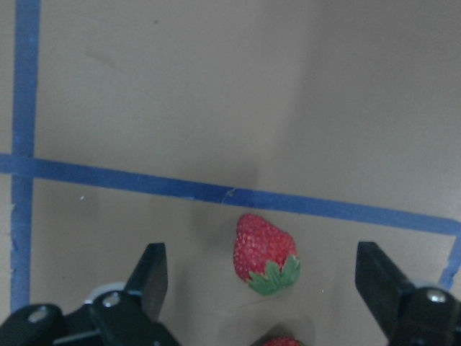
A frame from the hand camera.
In camera coordinates, the strawberry at (266, 262) has a depth of 15.8 centimetres.
The left/right displacement of the strawberry at (266, 262) relative to the tool tip is 0.3 centimetres right.
